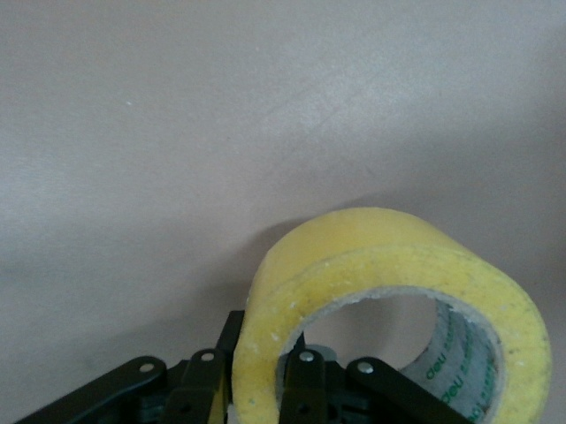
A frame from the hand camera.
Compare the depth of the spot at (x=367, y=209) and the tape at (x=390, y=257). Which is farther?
The spot at (x=367, y=209) is the farther one.
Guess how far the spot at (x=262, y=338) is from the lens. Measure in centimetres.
12 centimetres.
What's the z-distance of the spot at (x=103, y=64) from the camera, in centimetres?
I'd estimate 16 centimetres.
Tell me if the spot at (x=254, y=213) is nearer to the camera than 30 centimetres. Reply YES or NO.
YES
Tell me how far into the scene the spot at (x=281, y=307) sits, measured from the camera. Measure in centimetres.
About 12 centimetres.
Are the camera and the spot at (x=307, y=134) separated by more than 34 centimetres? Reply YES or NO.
NO
